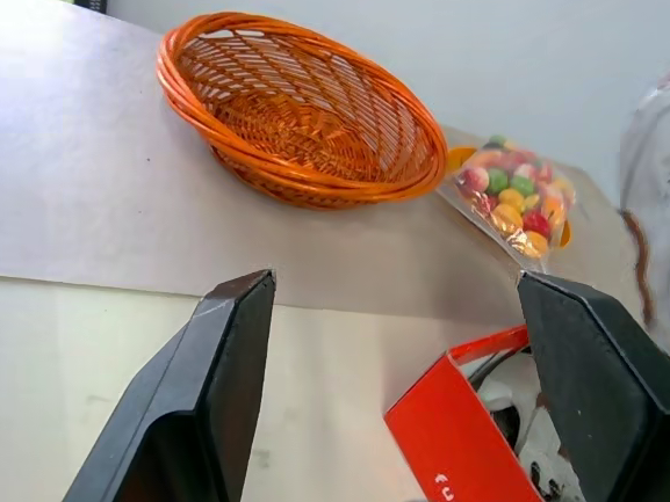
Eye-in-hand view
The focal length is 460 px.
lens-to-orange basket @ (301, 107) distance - 42 centimeters
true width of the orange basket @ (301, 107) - 22 centimeters
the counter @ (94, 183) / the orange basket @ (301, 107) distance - 20 centimeters
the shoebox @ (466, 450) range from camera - 22 centimeters
